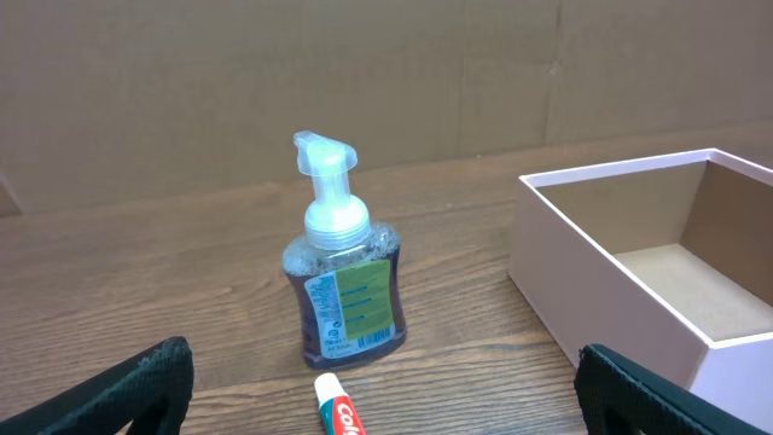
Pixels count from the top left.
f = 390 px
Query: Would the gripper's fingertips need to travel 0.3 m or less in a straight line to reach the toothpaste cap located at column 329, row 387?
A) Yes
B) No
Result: A
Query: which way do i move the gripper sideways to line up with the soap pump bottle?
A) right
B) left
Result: B
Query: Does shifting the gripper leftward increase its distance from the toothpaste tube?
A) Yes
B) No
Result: B
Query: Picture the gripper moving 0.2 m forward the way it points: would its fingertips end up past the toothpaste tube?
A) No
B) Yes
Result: B
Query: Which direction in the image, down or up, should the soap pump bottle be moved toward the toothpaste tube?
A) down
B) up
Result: A
